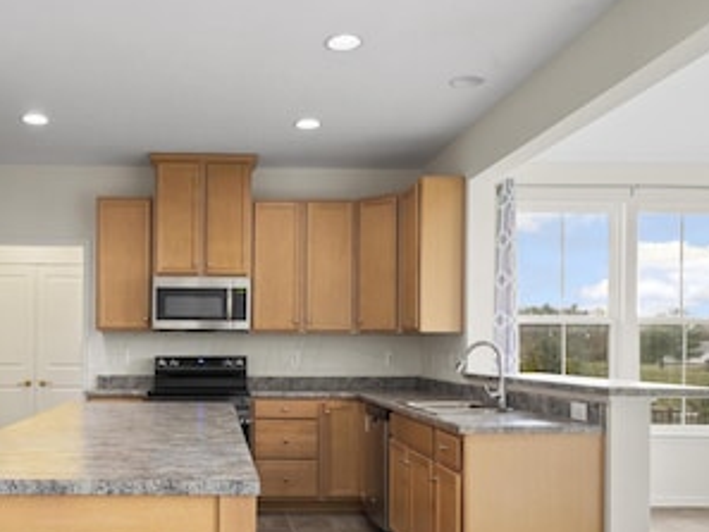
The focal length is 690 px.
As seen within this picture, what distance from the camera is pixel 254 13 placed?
3.08 meters

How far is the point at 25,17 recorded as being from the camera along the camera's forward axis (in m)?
2.95

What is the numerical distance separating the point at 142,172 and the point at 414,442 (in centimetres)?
316

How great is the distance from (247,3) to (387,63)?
96 cm

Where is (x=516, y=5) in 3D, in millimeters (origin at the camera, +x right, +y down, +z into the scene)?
(632, -1057, 3201)

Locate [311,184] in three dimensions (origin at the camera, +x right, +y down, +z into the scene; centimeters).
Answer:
(-39, -64, 577)

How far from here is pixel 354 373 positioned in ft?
18.8

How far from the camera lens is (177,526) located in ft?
4.98

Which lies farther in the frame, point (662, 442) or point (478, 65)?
point (662, 442)

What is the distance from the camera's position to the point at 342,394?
16.9ft

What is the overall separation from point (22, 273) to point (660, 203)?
18.6 ft

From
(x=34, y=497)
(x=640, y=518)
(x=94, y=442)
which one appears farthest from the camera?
(x=640, y=518)

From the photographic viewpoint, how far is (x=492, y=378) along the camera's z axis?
4.31 m

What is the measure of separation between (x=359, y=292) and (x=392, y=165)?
1.08 metres

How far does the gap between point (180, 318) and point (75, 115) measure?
64.4 inches

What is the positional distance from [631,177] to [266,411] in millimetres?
3273

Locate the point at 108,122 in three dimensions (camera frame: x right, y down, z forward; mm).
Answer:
(-1589, -916, 4361)

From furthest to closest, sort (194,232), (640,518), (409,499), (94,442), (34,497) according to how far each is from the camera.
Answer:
(194,232)
(409,499)
(640,518)
(94,442)
(34,497)

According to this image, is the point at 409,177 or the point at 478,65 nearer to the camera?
the point at 478,65

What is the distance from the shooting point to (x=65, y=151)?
4956 mm

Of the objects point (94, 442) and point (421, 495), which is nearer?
point (94, 442)

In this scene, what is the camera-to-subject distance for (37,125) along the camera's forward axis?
434 cm

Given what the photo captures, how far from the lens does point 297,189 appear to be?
574 centimetres
